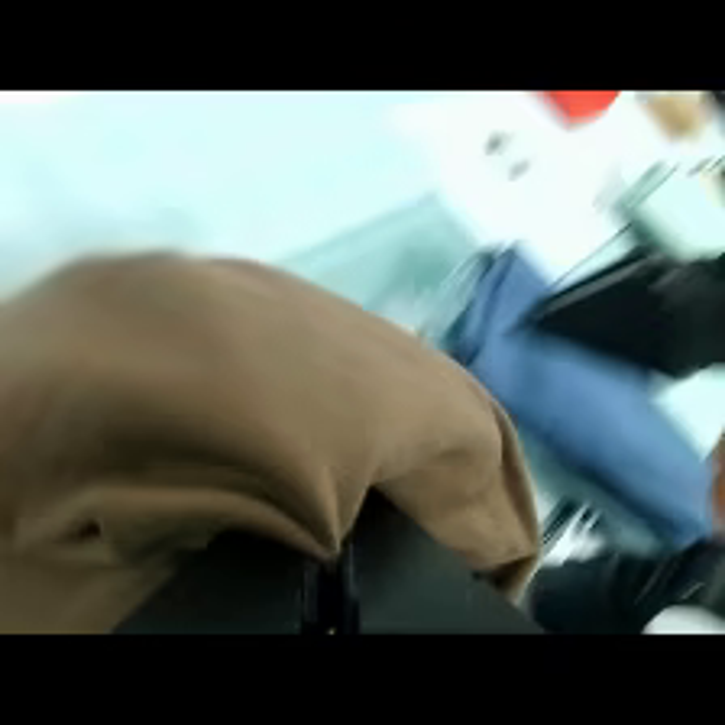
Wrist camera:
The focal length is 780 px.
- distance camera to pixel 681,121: 1243 millimetres
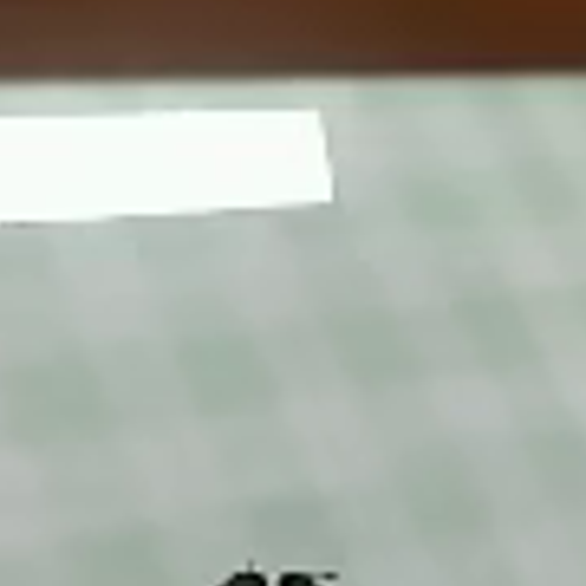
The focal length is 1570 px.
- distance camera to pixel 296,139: 714 millimetres
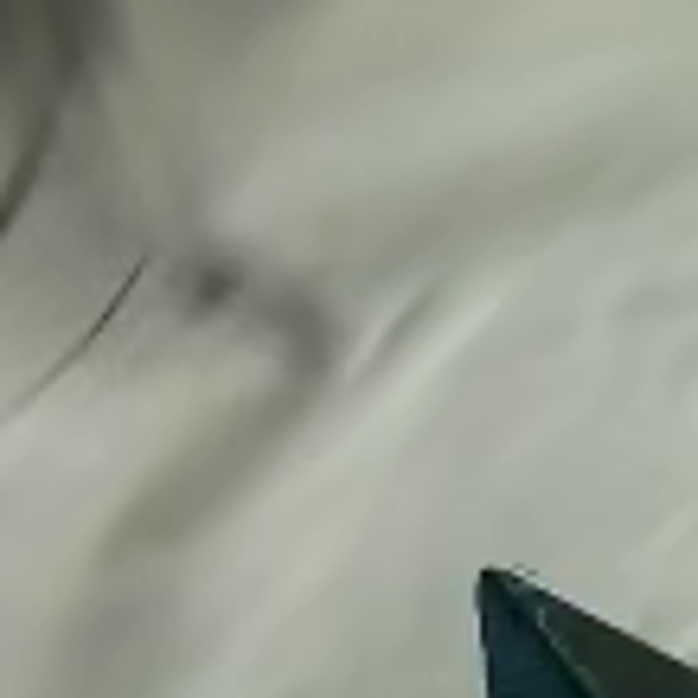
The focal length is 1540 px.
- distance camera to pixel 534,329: 272 millimetres
